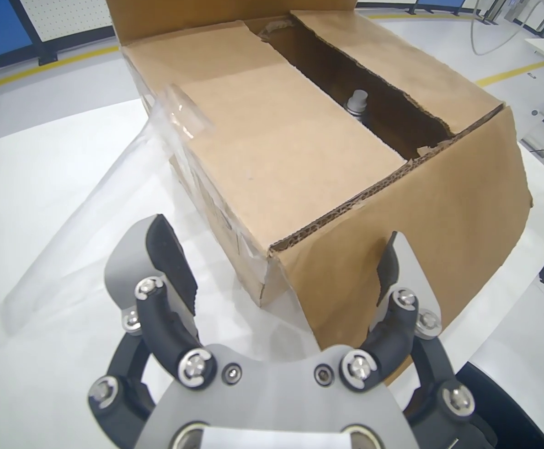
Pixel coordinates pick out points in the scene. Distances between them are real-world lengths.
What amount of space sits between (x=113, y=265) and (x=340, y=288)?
0.349ft

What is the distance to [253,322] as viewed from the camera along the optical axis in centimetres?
23.6

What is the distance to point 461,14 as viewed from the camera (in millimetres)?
3027

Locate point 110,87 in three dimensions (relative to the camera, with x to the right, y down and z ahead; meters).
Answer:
(-1.063, -0.900, 1.366)

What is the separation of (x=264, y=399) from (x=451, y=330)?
0.30 metres

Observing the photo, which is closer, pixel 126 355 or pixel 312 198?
pixel 126 355

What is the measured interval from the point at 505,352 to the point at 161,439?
92.6 centimetres

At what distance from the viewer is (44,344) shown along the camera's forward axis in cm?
20.5

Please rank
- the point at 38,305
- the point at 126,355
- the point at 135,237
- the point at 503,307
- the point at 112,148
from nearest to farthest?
the point at 126,355, the point at 135,237, the point at 38,305, the point at 503,307, the point at 112,148

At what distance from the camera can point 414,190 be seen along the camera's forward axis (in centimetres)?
12.8

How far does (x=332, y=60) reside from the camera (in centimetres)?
28.0

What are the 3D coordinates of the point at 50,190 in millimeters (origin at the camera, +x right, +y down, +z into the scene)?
(-307, -47, 289)

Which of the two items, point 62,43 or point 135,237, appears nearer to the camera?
point 135,237

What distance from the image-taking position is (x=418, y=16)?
265.2 centimetres

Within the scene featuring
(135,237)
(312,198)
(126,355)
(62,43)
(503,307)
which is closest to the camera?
(126,355)

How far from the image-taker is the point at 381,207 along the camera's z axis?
0.389ft

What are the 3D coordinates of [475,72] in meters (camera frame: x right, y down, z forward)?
(2.241, -1.683, 2.132)

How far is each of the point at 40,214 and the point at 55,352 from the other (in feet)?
0.58

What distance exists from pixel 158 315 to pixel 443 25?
449.5cm

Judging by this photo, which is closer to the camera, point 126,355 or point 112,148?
point 126,355

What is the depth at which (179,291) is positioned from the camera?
93 millimetres

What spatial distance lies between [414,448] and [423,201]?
12.5 cm

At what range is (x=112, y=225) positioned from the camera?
27.4cm
